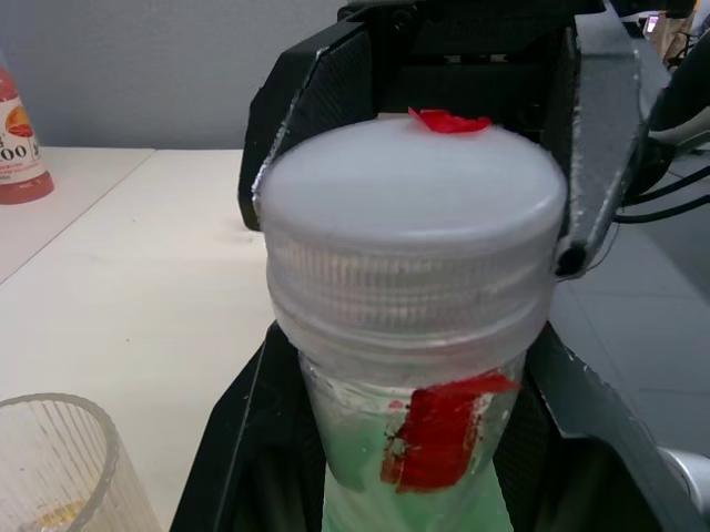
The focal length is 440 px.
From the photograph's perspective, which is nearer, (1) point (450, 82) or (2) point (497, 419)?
(2) point (497, 419)

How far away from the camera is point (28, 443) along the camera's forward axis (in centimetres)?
14.7

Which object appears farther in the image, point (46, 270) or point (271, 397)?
point (46, 270)

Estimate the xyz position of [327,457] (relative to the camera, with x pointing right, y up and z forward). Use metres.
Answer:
(-0.004, -0.031, 0.070)

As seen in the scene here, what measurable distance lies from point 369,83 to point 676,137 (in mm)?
244

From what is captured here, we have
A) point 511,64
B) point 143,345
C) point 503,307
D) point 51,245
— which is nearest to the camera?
point 503,307

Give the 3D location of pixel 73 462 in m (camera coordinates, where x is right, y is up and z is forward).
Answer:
(-0.099, -0.070, 0.152)

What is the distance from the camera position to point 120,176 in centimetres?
53.9

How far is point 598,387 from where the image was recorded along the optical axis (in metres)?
0.061

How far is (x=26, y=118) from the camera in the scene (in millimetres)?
468

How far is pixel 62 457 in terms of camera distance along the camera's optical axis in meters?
0.151

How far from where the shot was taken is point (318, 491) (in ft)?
0.219

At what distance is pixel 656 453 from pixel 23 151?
586 millimetres

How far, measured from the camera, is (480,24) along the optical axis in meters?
0.094

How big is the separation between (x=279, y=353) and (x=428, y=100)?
0.237ft

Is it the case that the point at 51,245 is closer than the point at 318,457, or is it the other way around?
the point at 318,457

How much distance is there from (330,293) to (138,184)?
1.783 feet

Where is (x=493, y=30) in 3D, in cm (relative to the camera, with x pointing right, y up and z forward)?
(3.0, 5.1, 9.4)

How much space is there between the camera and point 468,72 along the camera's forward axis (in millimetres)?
100

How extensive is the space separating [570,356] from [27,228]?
20.06 inches

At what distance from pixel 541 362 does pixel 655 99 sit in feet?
0.141

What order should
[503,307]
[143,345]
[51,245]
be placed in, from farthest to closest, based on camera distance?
[51,245], [143,345], [503,307]

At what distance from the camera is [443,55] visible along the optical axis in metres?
0.100
